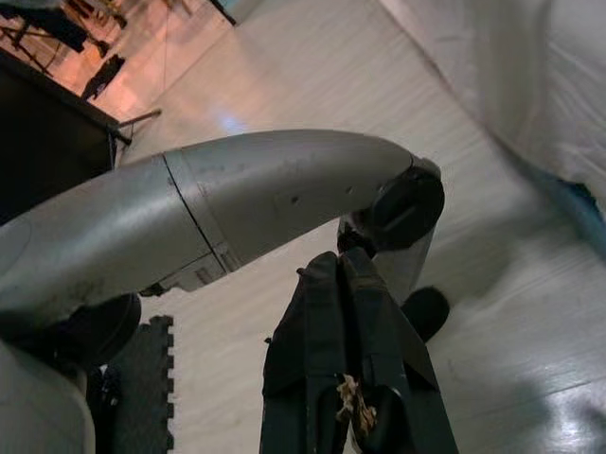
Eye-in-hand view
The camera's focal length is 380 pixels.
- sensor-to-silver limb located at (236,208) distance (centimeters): 21.8
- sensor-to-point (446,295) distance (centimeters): 60.7
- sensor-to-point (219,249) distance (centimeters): 22.4
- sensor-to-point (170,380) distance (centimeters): 89.2
